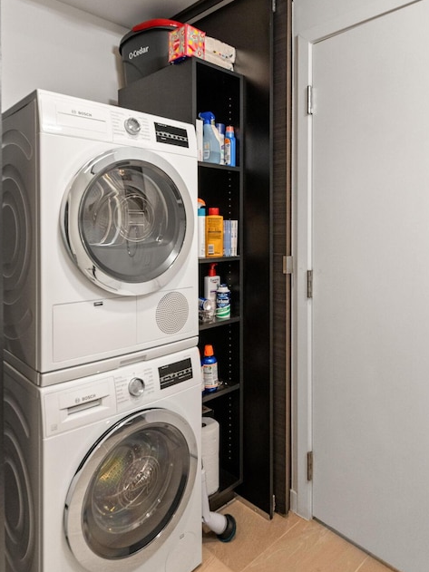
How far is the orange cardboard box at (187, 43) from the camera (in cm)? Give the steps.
Edges: (185, 23), (185, 58)
True size ~ 14.5 cm
Size in pixels = 58 - 23 = 35 px
Focal length ~ 440 px
Distance = focal length * true size / size in pixels = 440 * 14.5 / 35 = 182.3 cm
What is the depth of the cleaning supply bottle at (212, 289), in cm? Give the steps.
Edges: (216, 264), (211, 308)
True size ~ 20.4 cm
Size in pixels = sqrt((216 - 211)**2 + (308 - 264)**2) = 44 px
Distance = focal length * true size / size in pixels = 440 * 20.4 / 44 = 204.0 cm
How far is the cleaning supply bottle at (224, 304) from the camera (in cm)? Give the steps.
Edges: (224, 283), (222, 320)
True size ~ 16.6 cm
Size in pixels = sqrt((224 - 222)**2 + (320 - 283)**2) = 37 px
Distance = focal length * true size / size in pixels = 440 * 16.6 / 37 = 197.4 cm
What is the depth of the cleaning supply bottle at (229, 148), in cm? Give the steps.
Edges: (230, 125), (230, 166)
True size ~ 18.7 cm
Size in pixels = 166 - 125 = 41 px
Distance = focal length * true size / size in pixels = 440 * 18.7 / 41 = 200.7 cm
